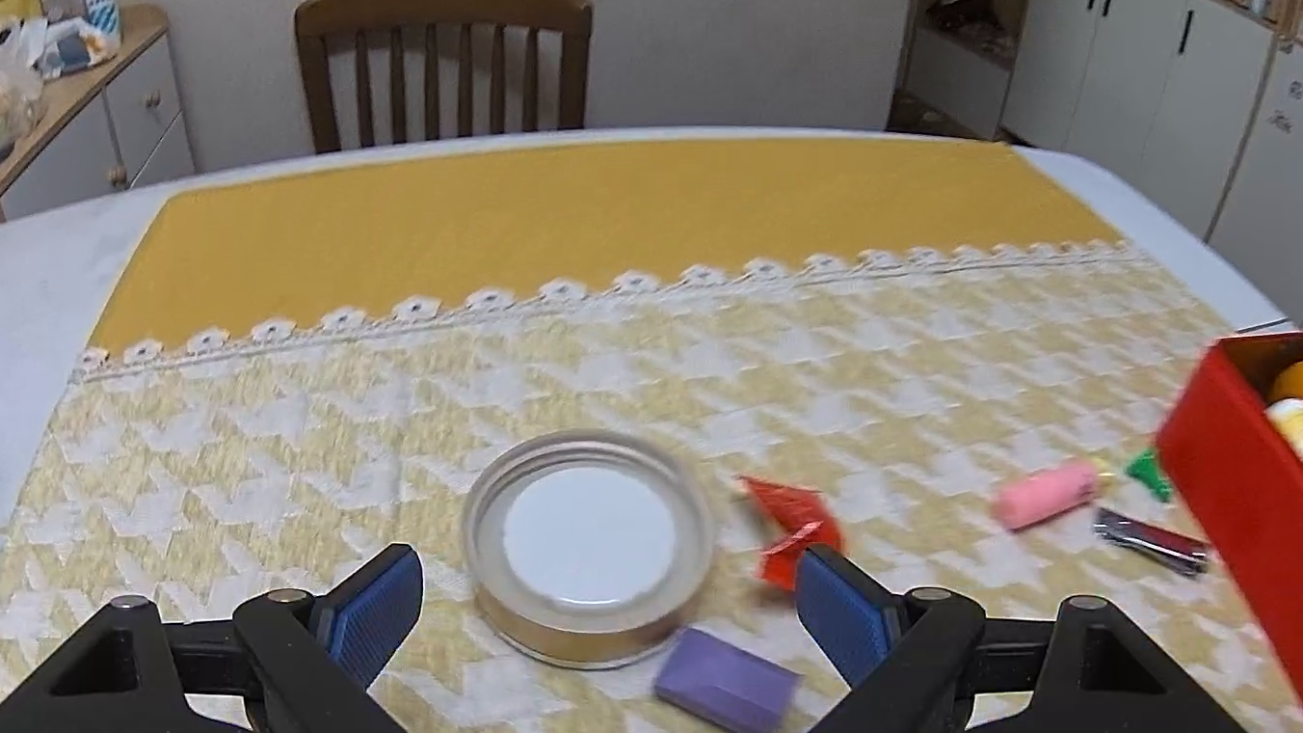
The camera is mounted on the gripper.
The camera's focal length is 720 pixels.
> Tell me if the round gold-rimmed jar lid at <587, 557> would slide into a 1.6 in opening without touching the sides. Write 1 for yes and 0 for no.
0
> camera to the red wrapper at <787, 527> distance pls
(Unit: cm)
22.7 cm
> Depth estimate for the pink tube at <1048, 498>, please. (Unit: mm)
238 mm
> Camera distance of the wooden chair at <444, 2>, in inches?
35.5 in
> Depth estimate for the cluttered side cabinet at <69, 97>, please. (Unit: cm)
57.1 cm
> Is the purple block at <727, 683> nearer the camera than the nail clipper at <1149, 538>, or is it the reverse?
the purple block
